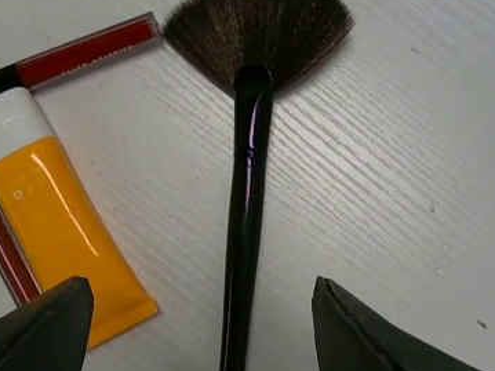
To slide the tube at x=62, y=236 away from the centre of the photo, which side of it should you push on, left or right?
Right
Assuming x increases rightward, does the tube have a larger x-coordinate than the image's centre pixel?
No
